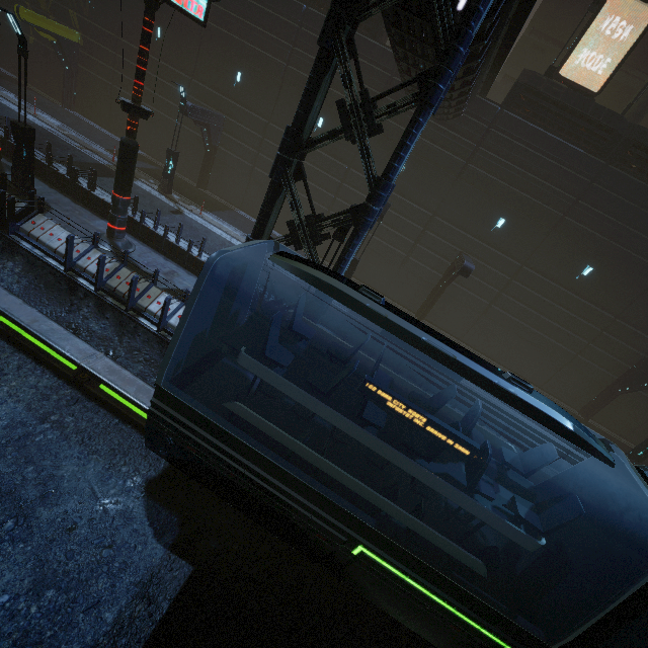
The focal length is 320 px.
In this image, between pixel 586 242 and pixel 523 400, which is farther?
pixel 586 242

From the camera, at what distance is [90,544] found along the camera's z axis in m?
6.20

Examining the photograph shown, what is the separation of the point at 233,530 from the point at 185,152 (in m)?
24.4

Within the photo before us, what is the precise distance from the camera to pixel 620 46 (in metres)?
22.1

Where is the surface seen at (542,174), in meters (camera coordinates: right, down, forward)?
(11.64, -7.97, 17.28)

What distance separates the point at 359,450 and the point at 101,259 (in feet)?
29.9

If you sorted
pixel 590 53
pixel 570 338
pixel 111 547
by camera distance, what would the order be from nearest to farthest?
pixel 111 547, pixel 570 338, pixel 590 53

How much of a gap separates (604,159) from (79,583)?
25287 mm

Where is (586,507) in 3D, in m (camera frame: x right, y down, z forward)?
(4.78, 3.35, 5.90)

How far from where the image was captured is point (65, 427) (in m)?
7.63

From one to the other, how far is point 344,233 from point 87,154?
60.7 ft

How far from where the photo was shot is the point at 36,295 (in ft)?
32.7

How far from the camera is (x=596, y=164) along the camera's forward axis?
16.5 m

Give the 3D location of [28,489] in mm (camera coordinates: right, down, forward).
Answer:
(-5861, 3287, 6434)

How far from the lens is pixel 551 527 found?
5090 mm

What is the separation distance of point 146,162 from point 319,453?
24.0m

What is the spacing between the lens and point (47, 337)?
848 cm

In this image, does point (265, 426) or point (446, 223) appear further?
point (446, 223)

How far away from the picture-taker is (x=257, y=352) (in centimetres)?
604

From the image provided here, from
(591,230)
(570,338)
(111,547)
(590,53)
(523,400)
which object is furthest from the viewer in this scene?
(590,53)

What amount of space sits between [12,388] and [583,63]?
37.4m

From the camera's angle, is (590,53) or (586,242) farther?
(590,53)

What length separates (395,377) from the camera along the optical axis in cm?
711
